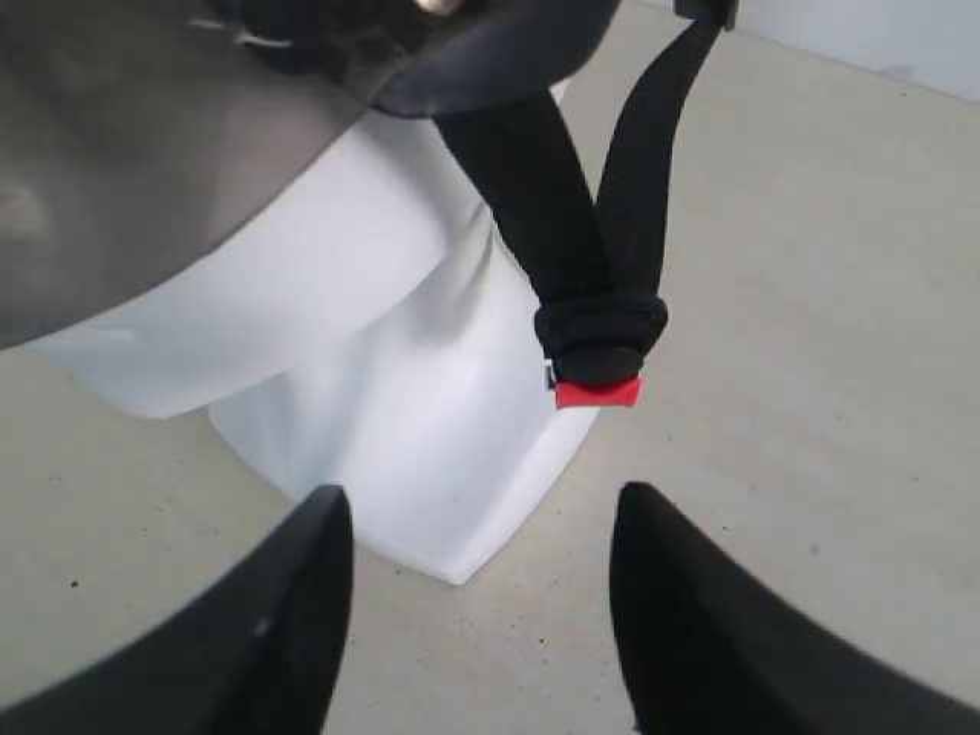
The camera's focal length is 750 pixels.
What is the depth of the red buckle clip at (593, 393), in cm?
20.5
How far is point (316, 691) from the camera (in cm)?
9.6
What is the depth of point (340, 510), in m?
0.11
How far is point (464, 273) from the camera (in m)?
0.24
